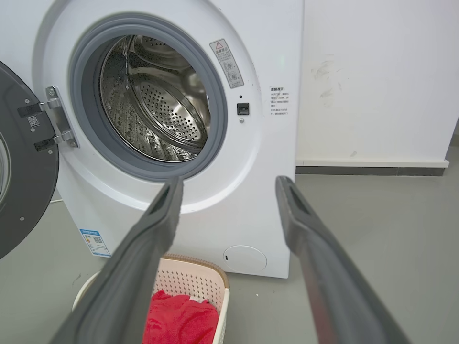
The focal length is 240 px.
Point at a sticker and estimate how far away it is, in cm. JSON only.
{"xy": [219, 46], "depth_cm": 40.0}
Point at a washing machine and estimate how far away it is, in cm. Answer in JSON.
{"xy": [98, 97], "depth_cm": 55.5}
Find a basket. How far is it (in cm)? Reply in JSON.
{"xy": [191, 277], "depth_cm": 59.2}
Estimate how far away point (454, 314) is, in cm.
53.6
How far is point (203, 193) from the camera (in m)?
0.56
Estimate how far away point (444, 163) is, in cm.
96.6
